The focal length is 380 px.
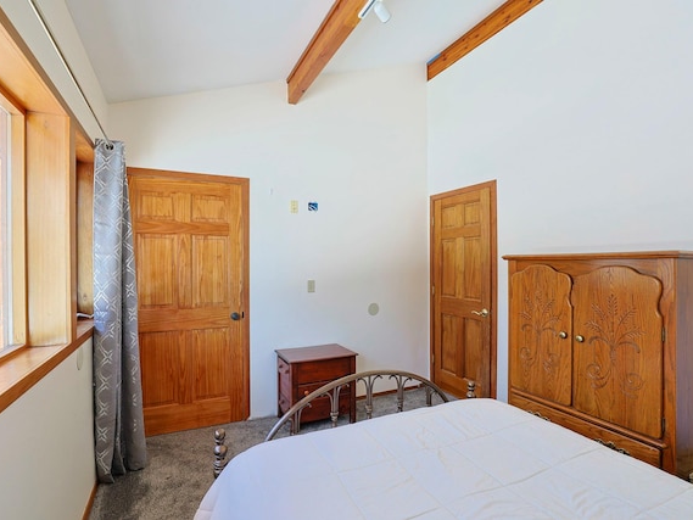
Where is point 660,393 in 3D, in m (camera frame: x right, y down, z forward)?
(1.44, 0.62, 1.76)

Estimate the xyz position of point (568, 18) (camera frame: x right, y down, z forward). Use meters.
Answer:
(1.57, -1.71, 2.70)

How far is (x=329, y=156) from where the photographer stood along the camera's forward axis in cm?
358

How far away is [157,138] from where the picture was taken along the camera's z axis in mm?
2907

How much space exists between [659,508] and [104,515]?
248 cm

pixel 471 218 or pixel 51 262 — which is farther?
pixel 471 218

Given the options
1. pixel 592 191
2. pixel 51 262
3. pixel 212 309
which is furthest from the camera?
pixel 212 309

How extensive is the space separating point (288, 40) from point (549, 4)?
1.96 meters

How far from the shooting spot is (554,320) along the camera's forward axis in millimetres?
2246

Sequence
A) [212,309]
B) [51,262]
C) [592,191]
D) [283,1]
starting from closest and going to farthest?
[51,262] → [283,1] → [592,191] → [212,309]

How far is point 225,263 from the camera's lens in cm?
317

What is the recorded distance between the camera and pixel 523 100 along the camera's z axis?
3032 mm

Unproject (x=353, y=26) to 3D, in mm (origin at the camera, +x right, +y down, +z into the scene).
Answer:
(43, -1425, 2289)

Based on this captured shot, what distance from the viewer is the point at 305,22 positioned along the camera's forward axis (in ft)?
7.82

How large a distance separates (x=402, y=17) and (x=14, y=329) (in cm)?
318

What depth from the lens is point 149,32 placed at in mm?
2026

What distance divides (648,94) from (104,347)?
3.58 m

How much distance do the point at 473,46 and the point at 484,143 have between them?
0.93 m

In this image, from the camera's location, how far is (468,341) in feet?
11.8

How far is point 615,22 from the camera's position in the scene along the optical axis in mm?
2432

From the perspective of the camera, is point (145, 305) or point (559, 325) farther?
point (145, 305)

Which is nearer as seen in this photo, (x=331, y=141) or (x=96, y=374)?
(x=96, y=374)

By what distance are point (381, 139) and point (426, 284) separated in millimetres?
1593
